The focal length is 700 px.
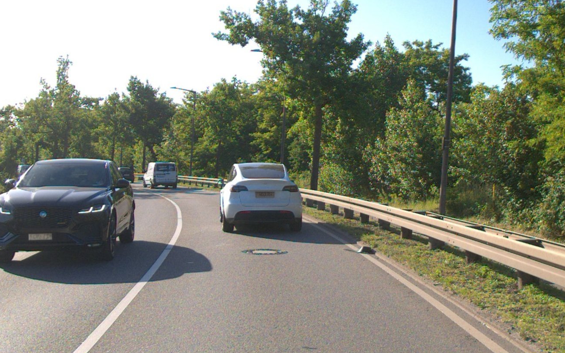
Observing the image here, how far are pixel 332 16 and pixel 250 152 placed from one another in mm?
53173

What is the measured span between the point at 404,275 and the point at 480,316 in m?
2.93

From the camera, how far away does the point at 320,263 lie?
11.2m

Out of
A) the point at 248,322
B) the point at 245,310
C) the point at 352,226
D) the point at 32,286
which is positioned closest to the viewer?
the point at 248,322

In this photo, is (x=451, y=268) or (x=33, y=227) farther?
(x=33, y=227)

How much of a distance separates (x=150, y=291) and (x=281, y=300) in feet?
5.73

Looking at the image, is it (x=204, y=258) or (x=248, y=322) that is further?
(x=204, y=258)

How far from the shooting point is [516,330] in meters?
6.39

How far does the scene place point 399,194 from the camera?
3550 centimetres

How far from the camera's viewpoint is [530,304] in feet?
23.4

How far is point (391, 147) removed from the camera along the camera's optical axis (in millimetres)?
33677

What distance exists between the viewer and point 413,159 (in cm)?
3275

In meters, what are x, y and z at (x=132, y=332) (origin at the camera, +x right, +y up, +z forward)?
(-1.42, -1.41, 6.69)

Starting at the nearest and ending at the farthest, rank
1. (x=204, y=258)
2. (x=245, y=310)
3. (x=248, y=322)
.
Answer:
(x=248, y=322)
(x=245, y=310)
(x=204, y=258)

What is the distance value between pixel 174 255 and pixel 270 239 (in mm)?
3411

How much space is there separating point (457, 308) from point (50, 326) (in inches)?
167

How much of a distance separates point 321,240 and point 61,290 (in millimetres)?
6857

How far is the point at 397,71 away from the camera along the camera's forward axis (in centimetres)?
3925

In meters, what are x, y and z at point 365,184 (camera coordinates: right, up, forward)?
(4.51, -0.42, 37.59)

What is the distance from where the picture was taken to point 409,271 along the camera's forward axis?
33.6 ft

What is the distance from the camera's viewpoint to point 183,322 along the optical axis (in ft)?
23.2

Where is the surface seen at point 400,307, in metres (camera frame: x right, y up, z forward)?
(1.29, -1.37, 7.63)

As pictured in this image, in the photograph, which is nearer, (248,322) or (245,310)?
(248,322)
